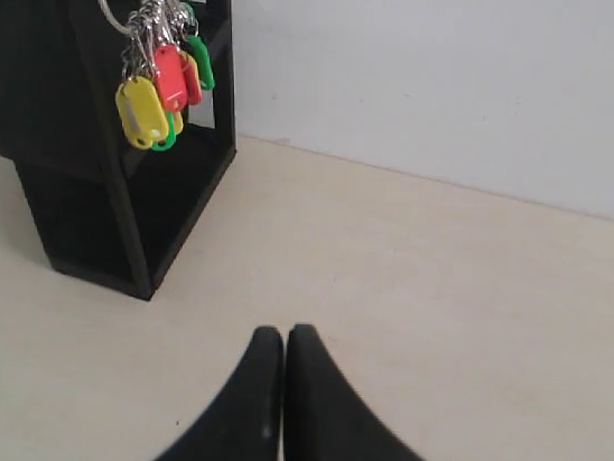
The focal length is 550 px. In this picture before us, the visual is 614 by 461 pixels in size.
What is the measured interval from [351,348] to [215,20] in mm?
326

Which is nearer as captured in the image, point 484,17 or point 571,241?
point 484,17

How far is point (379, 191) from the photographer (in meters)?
0.64

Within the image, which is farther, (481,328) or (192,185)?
(192,185)

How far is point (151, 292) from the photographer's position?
51.8cm

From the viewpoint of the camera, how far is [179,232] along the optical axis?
1.825ft

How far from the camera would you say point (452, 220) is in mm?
618

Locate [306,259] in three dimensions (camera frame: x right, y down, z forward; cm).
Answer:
(-0.1, 3.0, 57.0)

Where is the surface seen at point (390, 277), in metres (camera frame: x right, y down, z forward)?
(0.084, 0.047, 0.562)

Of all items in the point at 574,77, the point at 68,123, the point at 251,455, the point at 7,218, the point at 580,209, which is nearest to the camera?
the point at 251,455

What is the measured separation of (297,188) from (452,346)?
242 millimetres

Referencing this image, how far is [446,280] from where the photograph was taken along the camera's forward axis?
564 millimetres

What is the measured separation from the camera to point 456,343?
1.699 feet

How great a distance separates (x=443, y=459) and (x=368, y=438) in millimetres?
414

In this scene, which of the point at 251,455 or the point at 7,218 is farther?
the point at 7,218

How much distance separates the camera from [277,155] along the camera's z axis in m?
0.67

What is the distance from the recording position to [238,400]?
85mm

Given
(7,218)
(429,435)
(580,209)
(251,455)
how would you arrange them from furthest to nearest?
(580,209)
(7,218)
(429,435)
(251,455)

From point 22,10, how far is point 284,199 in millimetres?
311

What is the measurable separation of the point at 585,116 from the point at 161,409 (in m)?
0.47

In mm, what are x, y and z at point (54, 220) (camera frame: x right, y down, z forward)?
(-248, -10, 539)

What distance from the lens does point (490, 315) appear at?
0.54 meters
